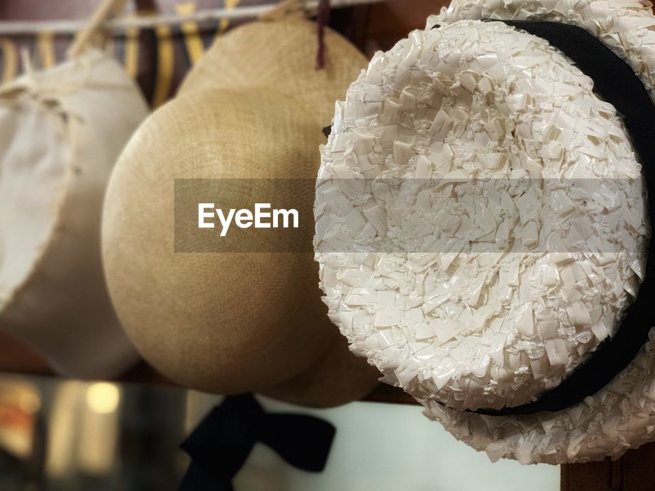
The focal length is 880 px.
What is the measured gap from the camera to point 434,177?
0.52 meters

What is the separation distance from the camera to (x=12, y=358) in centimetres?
95

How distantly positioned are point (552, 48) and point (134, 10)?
534mm

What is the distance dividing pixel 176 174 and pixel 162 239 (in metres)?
0.05

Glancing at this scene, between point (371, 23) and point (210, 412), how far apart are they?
0.36m

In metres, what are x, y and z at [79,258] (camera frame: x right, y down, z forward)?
(-0.22, 0.01, 0.77)

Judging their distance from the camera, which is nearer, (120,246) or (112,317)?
(120,246)

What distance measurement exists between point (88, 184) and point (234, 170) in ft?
0.67

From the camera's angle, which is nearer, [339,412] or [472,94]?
[472,94]

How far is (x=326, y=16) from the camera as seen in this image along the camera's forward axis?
705mm

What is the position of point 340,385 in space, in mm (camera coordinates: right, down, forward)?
(10, 111, 699)

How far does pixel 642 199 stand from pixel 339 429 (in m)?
0.40

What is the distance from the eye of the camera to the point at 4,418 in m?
1.24

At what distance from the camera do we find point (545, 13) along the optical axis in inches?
20.3

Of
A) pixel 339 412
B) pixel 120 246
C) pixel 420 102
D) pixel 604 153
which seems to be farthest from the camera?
pixel 339 412

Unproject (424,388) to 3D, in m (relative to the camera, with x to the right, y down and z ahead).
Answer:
(0.05, 0.08, 0.48)

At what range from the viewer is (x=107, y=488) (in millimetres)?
1200

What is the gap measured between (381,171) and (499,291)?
0.11m

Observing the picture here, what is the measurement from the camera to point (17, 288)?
2.51 ft

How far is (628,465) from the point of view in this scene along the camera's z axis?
0.59m

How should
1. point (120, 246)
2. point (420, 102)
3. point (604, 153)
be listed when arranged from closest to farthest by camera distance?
point (604, 153) → point (420, 102) → point (120, 246)

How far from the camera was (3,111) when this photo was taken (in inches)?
32.9

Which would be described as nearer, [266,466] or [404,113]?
[404,113]
